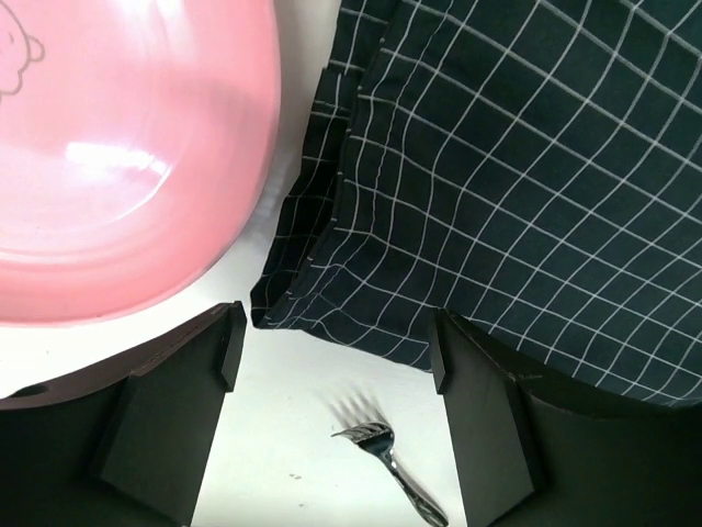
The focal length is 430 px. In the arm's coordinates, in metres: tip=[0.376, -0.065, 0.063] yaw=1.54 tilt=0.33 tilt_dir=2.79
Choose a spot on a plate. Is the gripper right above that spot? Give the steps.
Plate: at (122, 165)
Going straight down, the gripper lands at: (328, 271)
Offset right in the image: about -0.076 m
Offset up in the image: about 0.040 m
Image right, in the arm's axes = (cos(yaw), sin(yaw)) = (cos(1.54), sin(1.54)) = (0.031, 1.000)
Image up, in the arm's axes = (-sin(yaw), cos(yaw)) = (-1.000, 0.031)
Move = offset right * image right + offset up * image up = -0.076 * (0.031, 1.000) + 0.040 * (-1.000, 0.031) = (-0.042, -0.075) m
Goal = tip + move = (0.376, -0.065) + (-0.042, -0.075) = (0.334, -0.140) m
Length of the move = sqrt((-0.042)^2 + (-0.075)^2) = 0.086 m
Lined up (within 0.02 m)? 0.086 >= 0.02, so no
